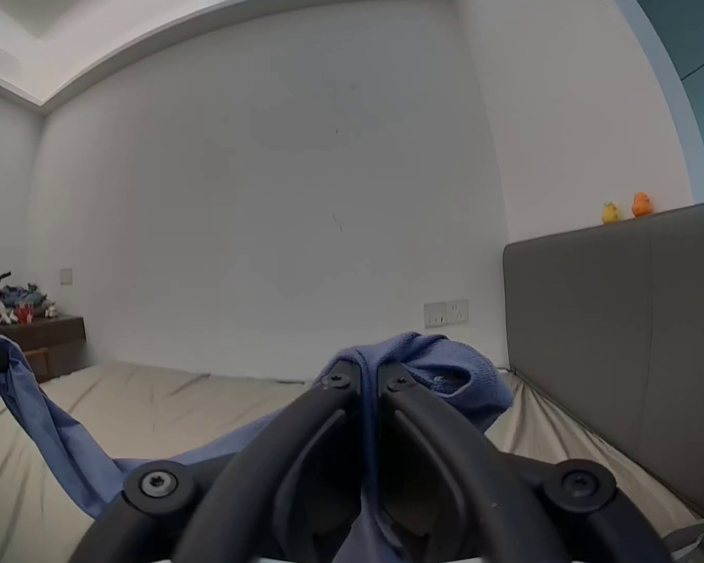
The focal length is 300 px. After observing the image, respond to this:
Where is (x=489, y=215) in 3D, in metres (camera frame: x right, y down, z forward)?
(0.550, -0.253, 1.073)

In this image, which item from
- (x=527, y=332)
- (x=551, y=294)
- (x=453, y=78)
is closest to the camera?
(x=551, y=294)

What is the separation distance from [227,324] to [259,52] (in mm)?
1321

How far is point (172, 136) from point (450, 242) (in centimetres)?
142.2

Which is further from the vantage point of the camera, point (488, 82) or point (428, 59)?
point (428, 59)

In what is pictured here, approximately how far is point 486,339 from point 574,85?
3.121 ft

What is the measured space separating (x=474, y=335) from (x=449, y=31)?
1.442 m

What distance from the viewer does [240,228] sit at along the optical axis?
3.873 ft

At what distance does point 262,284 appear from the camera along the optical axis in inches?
46.59

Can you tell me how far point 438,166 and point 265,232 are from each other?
0.756 meters

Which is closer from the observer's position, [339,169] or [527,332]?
[527,332]

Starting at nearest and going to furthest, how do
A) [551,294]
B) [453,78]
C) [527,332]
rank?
[551,294]
[527,332]
[453,78]

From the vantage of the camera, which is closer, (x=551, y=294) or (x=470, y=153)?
(x=551, y=294)

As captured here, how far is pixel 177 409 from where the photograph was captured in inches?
34.47

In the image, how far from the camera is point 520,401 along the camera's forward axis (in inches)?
30.69

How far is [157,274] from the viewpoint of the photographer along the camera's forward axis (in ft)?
4.055

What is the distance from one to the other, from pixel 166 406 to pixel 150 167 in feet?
3.713

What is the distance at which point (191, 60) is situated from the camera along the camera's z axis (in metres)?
1.162

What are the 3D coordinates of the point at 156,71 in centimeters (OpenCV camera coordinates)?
(-120.2, -117.8, 118.5)

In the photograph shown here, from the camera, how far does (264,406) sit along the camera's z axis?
955mm

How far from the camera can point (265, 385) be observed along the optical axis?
1.134 meters

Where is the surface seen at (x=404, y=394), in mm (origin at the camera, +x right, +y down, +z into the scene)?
(16, 35, 85)

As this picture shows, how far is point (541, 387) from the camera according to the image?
0.773m
